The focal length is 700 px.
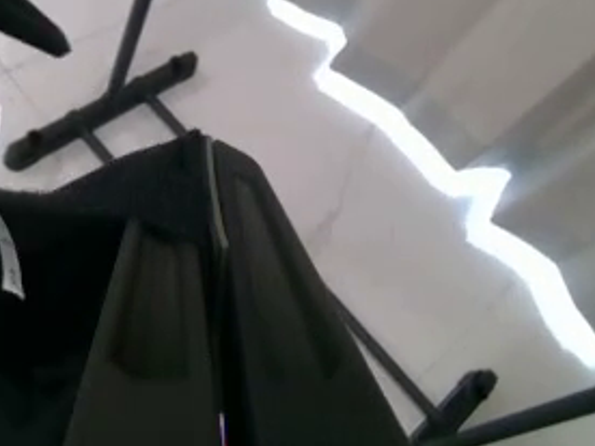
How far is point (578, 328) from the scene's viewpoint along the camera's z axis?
4.343 ft

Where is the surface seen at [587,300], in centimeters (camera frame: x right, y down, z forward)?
(47.4, 12.7, 131.5)

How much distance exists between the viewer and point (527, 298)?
1324 mm

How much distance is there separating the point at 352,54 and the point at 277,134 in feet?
0.706

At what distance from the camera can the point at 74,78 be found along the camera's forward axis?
3.767ft

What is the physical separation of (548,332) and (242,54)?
2.369ft

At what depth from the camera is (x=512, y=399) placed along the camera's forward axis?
48.07 inches

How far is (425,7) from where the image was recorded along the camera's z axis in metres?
1.222

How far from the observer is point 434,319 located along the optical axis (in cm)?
123.2

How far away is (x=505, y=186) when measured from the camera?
1.336m

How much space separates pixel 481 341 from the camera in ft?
4.093

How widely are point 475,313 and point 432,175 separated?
260mm

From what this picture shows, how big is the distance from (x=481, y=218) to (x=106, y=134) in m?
0.688

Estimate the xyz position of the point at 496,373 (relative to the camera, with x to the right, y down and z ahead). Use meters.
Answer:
(0.299, 0.232, 1.191)

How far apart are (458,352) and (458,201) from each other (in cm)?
28.4

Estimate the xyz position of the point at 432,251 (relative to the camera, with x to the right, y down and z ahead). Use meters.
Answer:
(0.223, 0.045, 1.291)

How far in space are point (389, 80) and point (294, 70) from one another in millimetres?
175

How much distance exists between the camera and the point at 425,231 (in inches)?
51.35
